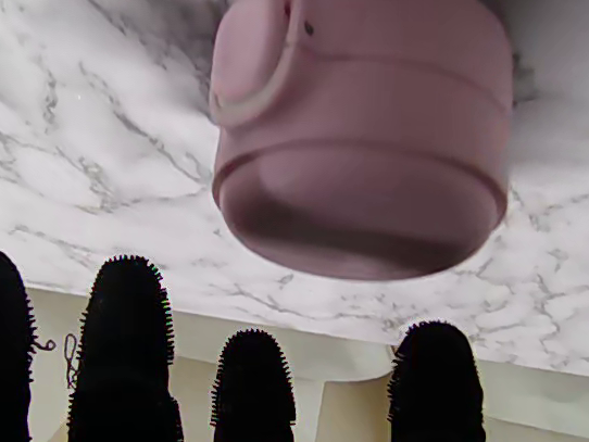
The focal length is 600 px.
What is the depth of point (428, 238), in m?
0.12
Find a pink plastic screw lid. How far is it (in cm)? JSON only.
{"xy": [363, 55], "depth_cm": 10.8}
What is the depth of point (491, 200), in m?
0.12
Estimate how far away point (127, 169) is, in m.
0.22
